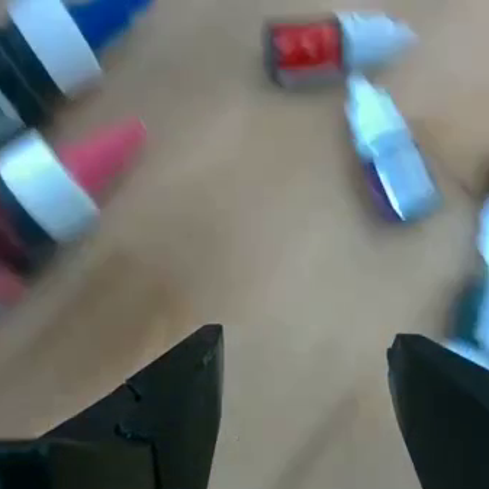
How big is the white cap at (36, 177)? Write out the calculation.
True size ≈ 3.1 cm
Endpoints: (9, 143), (82, 233)
Size in the image = sqrt((82 - 9)^2 + (233 - 143)^2) = 116 px
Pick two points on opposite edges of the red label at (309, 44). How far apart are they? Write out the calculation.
True size ≈ 2.2 cm
Endpoints: (272, 44), (341, 44)
Size in the image = 341 - 272 = 69 px
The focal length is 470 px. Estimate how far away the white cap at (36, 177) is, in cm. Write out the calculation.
Depth = focal length * true size / size in the image = 470 * 3.1 / 116 = 12.6 cm
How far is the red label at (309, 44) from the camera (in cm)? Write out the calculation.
Depth = focal length * true size / size in the image = 470 * 2.2 / 69 = 15.0 cm
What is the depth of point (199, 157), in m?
0.156
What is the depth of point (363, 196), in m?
0.158
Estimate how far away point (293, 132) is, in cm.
16.0
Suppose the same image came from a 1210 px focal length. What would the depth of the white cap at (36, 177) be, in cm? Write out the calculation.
Depth = focal length * true size / size in the image = 1210 * 3.1 / 116 = 32.3 cm
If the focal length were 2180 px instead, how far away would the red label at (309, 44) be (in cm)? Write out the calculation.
Depth = focal length * true size / size in the image = 2180 * 2.2 / 69 = 69.5 cm
